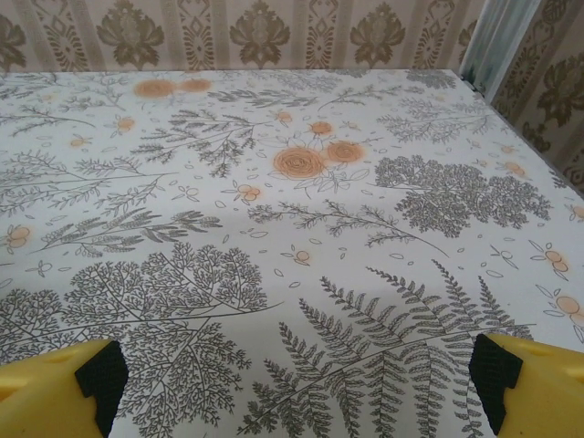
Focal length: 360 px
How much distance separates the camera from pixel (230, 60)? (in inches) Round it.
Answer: 17
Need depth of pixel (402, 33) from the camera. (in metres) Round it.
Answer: 0.43
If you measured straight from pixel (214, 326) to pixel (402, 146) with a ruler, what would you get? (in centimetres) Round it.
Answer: 22
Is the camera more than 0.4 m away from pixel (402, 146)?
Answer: Nope.
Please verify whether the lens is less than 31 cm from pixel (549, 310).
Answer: Yep.
